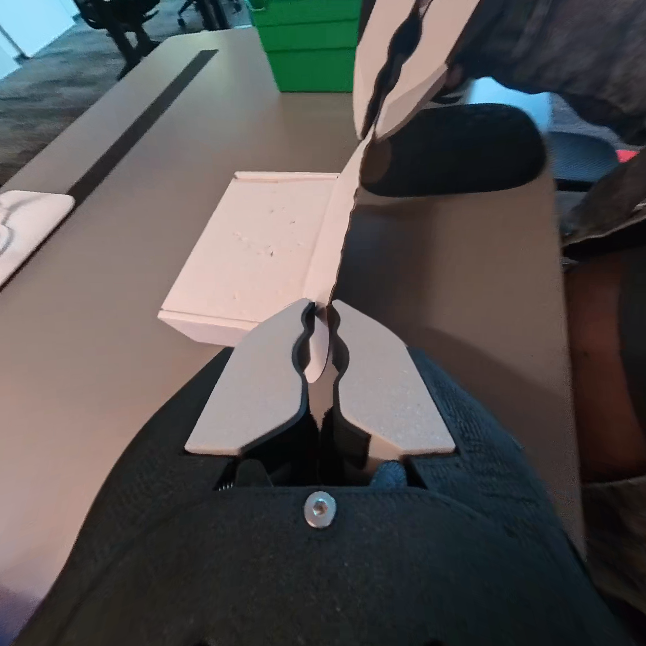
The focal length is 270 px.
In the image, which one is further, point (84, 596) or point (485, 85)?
point (485, 85)

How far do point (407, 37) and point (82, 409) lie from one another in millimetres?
378

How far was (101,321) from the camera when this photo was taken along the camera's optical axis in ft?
0.895

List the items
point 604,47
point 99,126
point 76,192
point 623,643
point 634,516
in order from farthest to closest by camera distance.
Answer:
point 99,126, point 76,192, point 604,47, point 634,516, point 623,643

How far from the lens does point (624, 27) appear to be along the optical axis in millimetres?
227

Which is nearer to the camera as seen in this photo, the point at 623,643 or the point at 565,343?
the point at 623,643

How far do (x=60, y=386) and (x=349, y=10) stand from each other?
0.501 m

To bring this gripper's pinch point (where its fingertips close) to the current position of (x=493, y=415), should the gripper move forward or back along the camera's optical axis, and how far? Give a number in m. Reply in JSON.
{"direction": "forward", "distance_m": 0.037}

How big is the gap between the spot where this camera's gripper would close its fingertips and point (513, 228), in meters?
0.214

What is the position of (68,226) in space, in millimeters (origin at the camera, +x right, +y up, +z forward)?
(-334, 127, 356)

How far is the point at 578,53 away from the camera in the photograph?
24.3cm

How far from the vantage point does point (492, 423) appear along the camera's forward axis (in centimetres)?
6.9

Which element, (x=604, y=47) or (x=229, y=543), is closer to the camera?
(x=229, y=543)

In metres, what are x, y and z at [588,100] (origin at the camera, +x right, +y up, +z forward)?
(0.268, 0.225, 0.274)

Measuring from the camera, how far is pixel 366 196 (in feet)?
0.965

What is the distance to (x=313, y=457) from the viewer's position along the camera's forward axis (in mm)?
175

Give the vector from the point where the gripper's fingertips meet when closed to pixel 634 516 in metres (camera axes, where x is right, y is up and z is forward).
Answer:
(0.183, -0.123, 0.015)

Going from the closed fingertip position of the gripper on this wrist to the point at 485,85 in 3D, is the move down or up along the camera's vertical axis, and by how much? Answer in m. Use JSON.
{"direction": "up", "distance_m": 0.305}

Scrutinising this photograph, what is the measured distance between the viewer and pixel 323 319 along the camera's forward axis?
14.5 cm

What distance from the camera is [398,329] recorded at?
0.719 ft

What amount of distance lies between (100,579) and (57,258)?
42.5cm

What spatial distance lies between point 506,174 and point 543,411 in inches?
8.47

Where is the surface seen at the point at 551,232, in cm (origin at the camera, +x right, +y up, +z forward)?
(19.9, 7.9, 23.7)

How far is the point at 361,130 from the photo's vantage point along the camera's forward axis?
0.633 feet

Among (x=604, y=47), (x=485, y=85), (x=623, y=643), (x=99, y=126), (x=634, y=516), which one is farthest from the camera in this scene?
(x=99, y=126)

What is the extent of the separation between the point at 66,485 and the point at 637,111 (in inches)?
23.30

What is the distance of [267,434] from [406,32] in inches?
10.19
